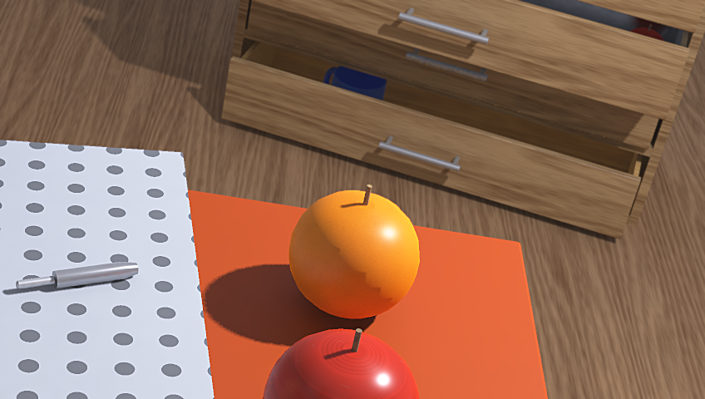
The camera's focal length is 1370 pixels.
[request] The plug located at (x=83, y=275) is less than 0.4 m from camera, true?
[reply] No
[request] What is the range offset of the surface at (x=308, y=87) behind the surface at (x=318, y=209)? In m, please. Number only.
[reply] 1.51
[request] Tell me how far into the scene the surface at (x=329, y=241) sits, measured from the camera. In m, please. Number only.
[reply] 0.63
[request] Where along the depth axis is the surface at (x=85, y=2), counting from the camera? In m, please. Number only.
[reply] 2.53
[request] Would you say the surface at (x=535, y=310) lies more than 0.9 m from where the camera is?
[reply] Yes
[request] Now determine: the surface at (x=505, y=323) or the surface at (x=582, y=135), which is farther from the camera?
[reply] surface at (x=582, y=135)
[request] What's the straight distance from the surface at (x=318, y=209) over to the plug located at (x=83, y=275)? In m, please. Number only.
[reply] 0.11
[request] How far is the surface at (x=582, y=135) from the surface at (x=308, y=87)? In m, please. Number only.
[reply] 0.44
